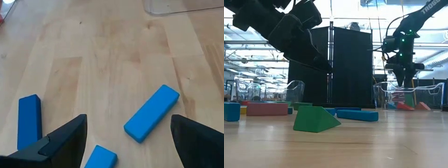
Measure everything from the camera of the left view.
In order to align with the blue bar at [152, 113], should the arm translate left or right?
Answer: right
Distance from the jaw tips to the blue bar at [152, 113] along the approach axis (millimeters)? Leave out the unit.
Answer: 78
